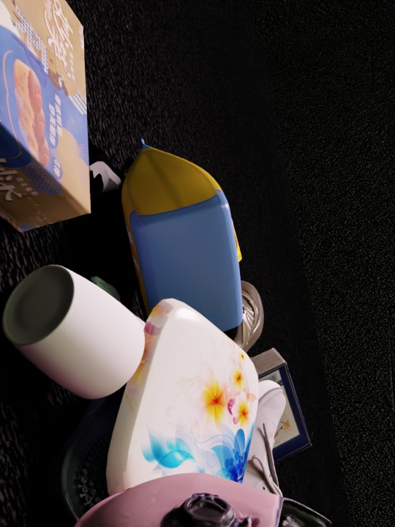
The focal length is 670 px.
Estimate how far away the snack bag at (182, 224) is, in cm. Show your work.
Edges: (179, 156), (221, 330)
Actual size ≈ 19.9 cm
Size in pixels = sqrt((221 - 179)^2 + (330 - 156)^2) = 179 px
Distance from the camera = focal length * actual size / size in pixels = 670 * 19.9 / 179 = 74.5 cm
